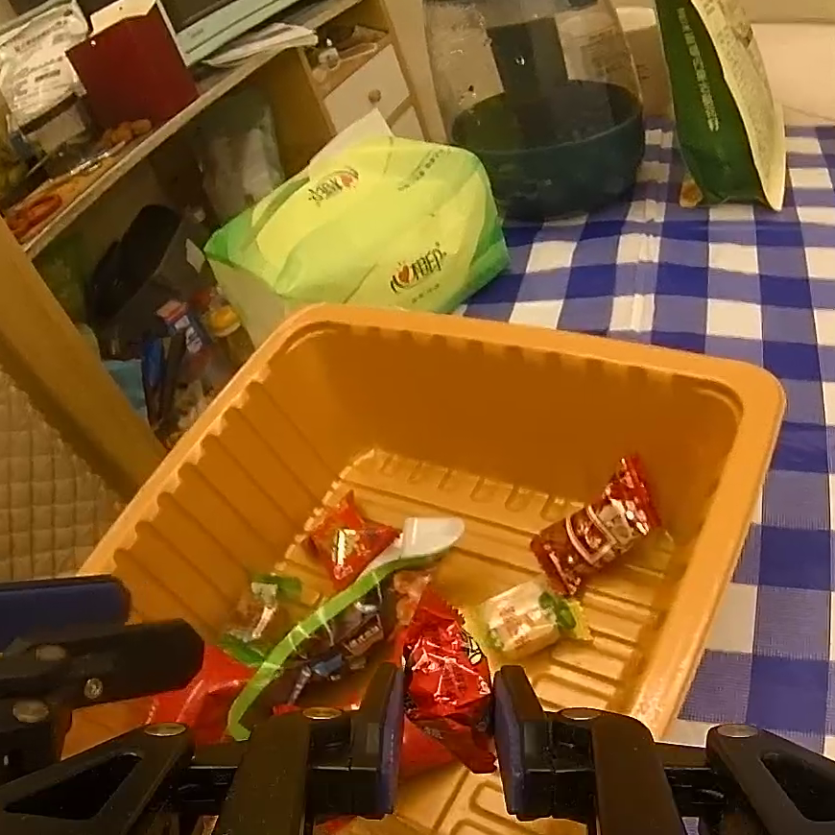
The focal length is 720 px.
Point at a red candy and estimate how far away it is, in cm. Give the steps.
Location: (597, 523)
Opposite edges: (546, 576), (648, 486)
Apparent size = sqrt((648 - 546)^2 + (576 - 486)^2) = 136 px
Actual size: about 5.0 cm
Distance = focal length * actual size / apparent size = 720 * 5.0 / 136 = 26.5 cm
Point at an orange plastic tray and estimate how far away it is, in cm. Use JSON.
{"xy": [535, 365], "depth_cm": 25.8}
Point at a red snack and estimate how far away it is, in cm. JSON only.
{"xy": [449, 692], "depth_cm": 13.5}
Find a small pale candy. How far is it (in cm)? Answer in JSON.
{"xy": [527, 619], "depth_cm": 24.5}
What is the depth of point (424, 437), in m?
0.311
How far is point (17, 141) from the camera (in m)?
0.741
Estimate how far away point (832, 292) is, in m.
0.323
